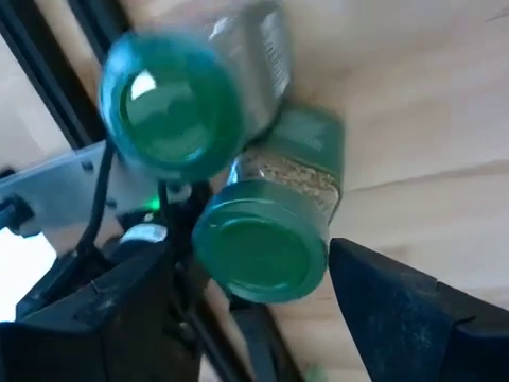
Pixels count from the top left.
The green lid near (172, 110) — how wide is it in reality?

about 42 mm

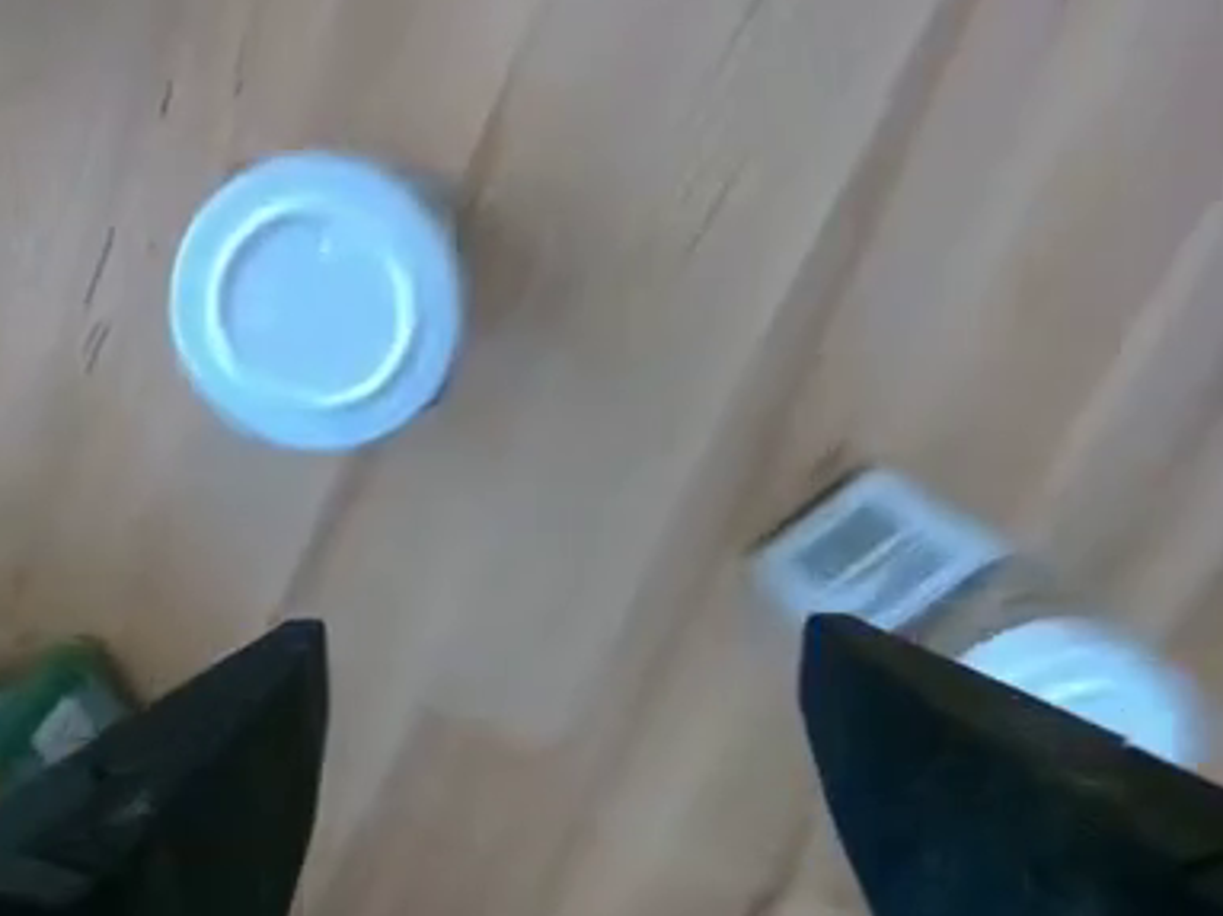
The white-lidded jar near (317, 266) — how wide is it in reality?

about 44 mm

